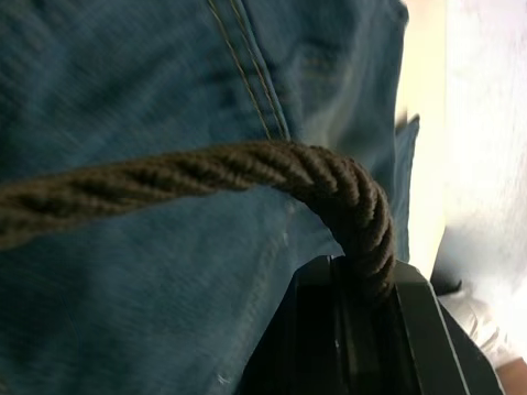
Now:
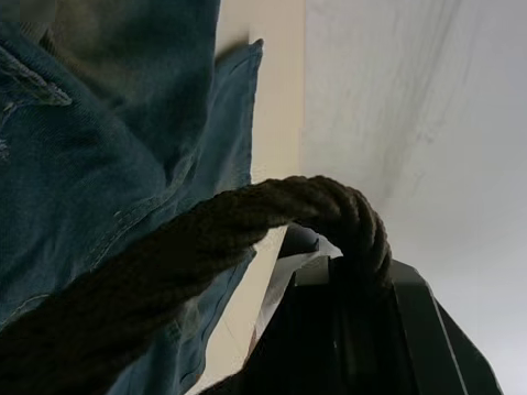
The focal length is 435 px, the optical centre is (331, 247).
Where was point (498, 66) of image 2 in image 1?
out of view
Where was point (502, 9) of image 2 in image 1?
out of view
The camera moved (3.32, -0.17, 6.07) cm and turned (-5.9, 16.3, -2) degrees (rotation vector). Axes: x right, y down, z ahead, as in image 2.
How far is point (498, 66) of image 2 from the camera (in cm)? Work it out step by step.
Match in image 1: out of view, so can't triangulate
Depth ≈ 56.5 cm
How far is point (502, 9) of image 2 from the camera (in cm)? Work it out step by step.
Match in image 1: out of view, so can't triangulate
Depth ≈ 50.5 cm
